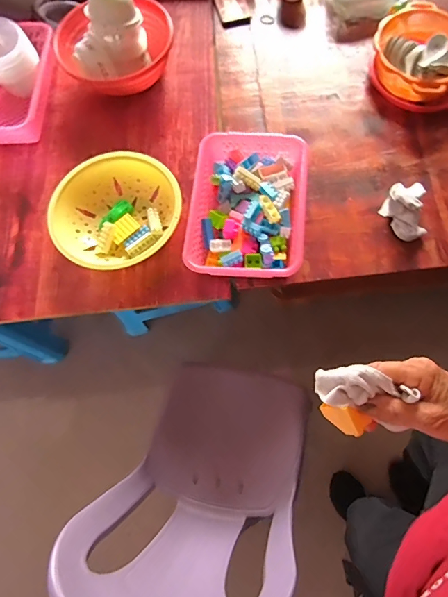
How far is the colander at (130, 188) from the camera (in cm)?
82.0
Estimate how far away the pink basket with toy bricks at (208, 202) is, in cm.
81.0
